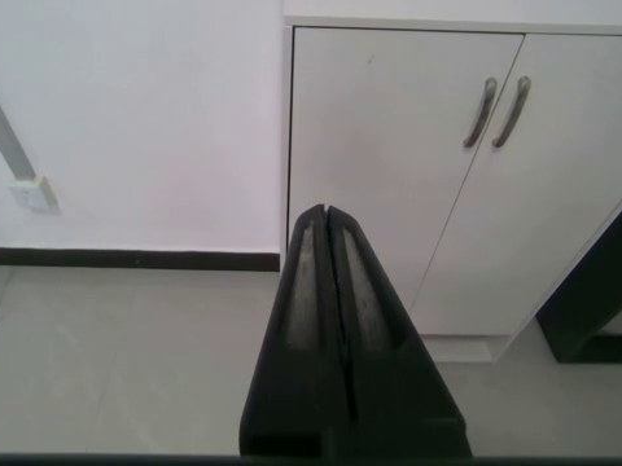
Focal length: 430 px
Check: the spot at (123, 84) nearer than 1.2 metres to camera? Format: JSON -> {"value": true}
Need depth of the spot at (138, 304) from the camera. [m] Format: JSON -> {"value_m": 1.162}
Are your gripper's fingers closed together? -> Yes, they are.
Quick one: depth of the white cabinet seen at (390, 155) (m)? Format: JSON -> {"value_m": 0.607}
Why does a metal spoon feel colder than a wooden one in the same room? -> Metal conducts heat away from your hand faster than wood does.
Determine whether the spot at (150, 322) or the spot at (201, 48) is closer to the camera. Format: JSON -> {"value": "spot at (201, 48)"}
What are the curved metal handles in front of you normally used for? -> Pulling the doors open.
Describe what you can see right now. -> My dark gripper fingers point toward a white two-door cabinet with metal handles, standing beside a white wall on a pale floor.
